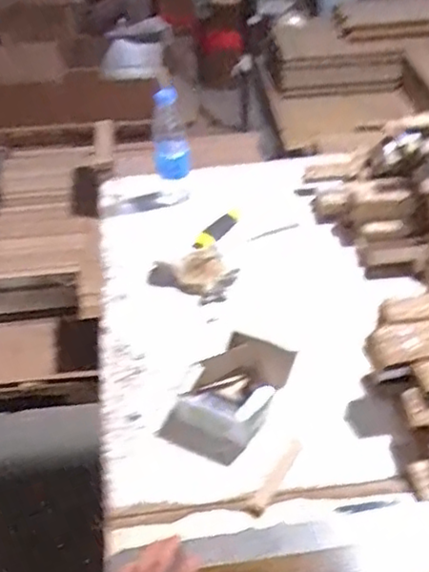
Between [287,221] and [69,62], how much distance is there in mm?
1811

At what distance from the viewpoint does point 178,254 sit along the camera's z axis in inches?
43.32

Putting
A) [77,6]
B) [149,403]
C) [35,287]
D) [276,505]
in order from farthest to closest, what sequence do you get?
[77,6] > [35,287] > [149,403] > [276,505]

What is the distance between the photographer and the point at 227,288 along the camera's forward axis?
104.0 cm

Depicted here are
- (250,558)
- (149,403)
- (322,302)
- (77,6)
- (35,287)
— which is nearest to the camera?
(250,558)

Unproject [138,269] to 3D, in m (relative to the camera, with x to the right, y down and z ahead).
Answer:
(-0.124, -0.027, 1.092)

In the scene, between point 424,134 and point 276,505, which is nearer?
point 276,505

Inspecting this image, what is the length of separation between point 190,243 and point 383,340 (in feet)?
1.375

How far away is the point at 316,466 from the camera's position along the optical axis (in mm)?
791

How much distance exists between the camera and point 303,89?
2.504 m

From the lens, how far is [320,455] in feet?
2.631

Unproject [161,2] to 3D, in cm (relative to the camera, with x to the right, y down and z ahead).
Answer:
(-20.0, -107.8, 257.7)

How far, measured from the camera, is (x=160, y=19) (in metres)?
2.651

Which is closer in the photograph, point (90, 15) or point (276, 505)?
point (276, 505)

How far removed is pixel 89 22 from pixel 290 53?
844mm

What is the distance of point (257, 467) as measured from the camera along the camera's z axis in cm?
78.9

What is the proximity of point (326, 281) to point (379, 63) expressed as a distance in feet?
5.657

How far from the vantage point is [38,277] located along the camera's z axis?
179.1cm

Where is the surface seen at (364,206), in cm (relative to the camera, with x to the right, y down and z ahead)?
(25.1, -13.3, 110.6)

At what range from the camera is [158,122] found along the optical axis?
3.923ft

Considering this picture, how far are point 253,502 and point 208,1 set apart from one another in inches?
91.85

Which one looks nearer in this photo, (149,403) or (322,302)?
(149,403)

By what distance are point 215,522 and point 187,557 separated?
7.1 centimetres
